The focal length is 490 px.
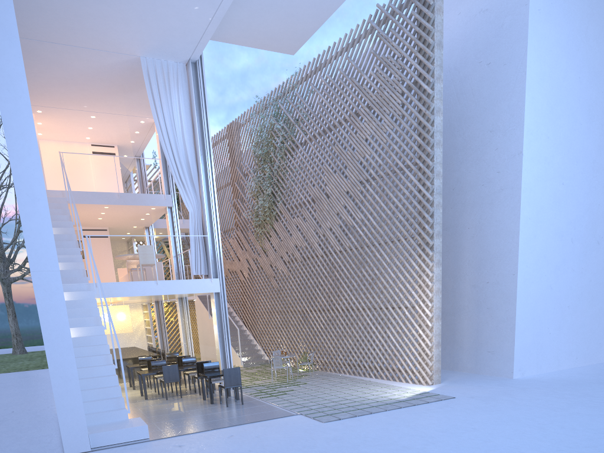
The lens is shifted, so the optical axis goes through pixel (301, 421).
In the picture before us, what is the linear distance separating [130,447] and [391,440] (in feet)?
6.83

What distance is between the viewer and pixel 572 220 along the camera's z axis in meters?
5.82

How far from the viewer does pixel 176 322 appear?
12.3 m

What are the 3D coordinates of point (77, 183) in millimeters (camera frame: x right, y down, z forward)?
(-3622, -3840, 7832)

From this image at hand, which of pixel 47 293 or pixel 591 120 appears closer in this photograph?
pixel 47 293

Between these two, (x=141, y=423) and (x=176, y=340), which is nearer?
(x=141, y=423)

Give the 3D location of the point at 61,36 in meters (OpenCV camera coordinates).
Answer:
(-2.37, -3.80, 4.78)

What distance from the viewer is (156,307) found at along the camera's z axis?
9.30 meters

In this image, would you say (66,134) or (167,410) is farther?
(66,134)

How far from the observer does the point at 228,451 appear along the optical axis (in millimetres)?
3659

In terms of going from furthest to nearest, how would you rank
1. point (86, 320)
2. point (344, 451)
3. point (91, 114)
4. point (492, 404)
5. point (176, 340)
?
point (176, 340)
point (91, 114)
point (86, 320)
point (492, 404)
point (344, 451)

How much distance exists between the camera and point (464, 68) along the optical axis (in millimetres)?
5751

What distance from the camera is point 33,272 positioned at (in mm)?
3472

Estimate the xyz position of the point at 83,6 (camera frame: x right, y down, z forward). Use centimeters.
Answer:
(-195, -371, 434)

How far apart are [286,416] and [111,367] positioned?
1748mm

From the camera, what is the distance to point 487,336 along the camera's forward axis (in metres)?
6.10

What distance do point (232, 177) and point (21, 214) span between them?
6185 millimetres

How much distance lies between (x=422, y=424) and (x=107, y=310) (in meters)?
3.04

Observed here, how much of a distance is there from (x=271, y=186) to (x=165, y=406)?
4.24m

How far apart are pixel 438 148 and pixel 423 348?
83.8 inches

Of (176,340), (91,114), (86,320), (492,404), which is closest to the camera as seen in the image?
(492,404)

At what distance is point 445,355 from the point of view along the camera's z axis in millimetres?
6800

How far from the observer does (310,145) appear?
6697mm
